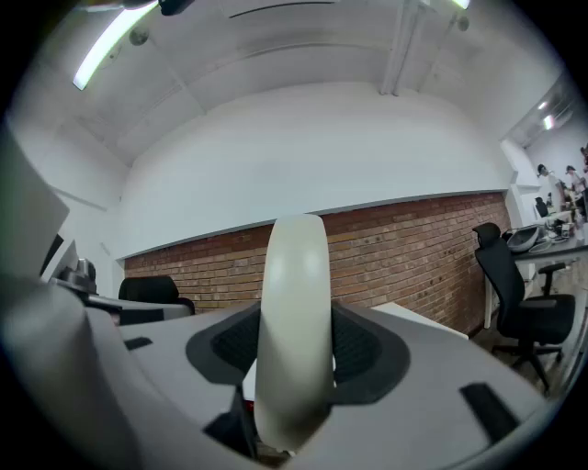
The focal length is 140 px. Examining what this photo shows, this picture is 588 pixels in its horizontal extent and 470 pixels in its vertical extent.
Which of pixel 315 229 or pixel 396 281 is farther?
pixel 396 281

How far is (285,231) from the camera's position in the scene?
0.415 feet

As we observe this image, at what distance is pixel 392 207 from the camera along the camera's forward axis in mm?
926

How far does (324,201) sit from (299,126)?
749 millimetres

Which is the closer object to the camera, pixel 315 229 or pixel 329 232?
pixel 315 229

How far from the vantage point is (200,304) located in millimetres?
955

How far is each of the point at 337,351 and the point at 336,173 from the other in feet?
3.205

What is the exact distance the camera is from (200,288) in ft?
3.220

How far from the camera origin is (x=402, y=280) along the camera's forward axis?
0.817 metres

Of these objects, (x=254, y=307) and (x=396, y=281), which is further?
(x=396, y=281)

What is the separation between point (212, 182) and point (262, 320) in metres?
1.196

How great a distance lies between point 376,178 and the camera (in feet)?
2.774

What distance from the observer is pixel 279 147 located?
97.4 centimetres

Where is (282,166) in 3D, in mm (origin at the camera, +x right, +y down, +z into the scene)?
(-93, -493, 935)

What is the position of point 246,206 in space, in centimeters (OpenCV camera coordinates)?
(-33.2, -19.9, 90.7)

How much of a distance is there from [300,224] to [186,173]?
4.845 feet

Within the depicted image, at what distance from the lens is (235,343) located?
65 millimetres
